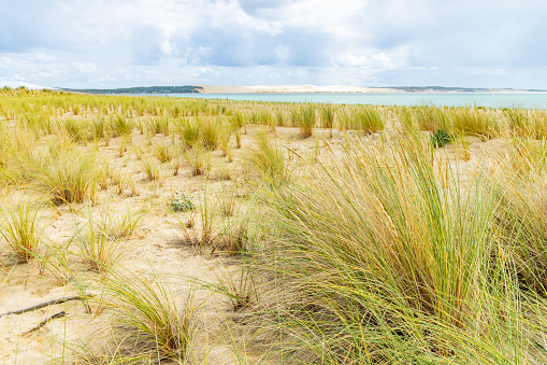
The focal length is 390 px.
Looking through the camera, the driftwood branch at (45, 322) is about 2.1 m away.
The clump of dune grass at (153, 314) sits 1.9 m from the camera.
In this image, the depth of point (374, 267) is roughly 1.8 m.
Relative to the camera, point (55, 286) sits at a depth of 2.4 m.
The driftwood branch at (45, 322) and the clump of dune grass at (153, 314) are 0.7 m apart.
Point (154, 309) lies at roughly 1.9 m from the camera.
